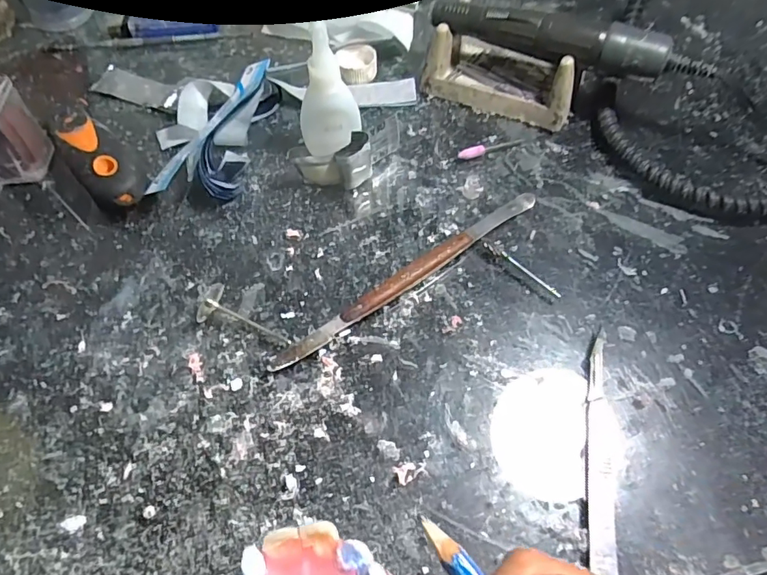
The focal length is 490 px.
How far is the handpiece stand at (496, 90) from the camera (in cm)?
32.7
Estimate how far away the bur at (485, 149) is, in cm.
31.0
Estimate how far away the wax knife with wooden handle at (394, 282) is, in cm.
26.0
